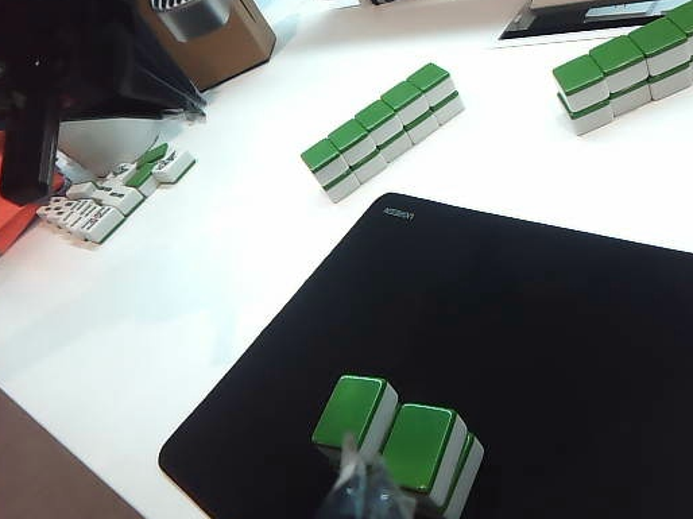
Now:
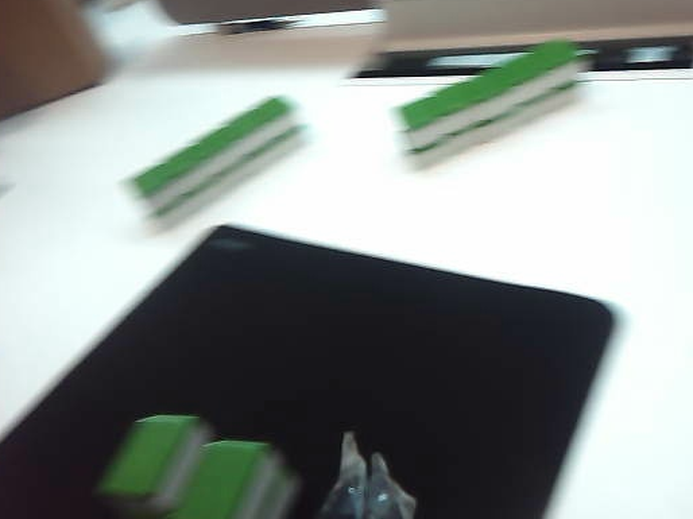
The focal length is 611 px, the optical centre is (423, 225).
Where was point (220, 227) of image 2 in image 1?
[388, 195]
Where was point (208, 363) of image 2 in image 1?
[389, 325]
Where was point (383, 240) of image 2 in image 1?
[549, 207]
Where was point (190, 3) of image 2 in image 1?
out of view
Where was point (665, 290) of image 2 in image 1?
out of view
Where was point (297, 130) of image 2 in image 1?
[454, 97]
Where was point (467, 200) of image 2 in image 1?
[637, 162]
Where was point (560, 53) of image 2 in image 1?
out of view
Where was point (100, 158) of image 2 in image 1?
[273, 133]
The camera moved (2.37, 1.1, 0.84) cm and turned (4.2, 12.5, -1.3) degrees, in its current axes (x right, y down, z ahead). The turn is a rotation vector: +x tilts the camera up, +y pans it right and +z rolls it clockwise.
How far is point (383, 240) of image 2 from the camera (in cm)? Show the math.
Match in image 1: (549, 207)
Lens distortion: small
Corrected for the turn = (549, 207) rotated by (-4.2, -12.5, 1.3) degrees = (414, 253)
Disparity in x = 414 - 383 = 31 px
Pixels from centre = 414 - 423 = -9 px
Depth = (focal length × move right - pixels from centre × move ahead) / disparity = (611 × 2.37 - (-9) × 0.84) / 31 = (1448.07 - (-7.56)) / 31 = 1455.63 / 31 = 47.0 cm
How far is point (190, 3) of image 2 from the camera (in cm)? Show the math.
Match in image 1: out of view, so can't triangulate
Depth ≈ 89.7 cm
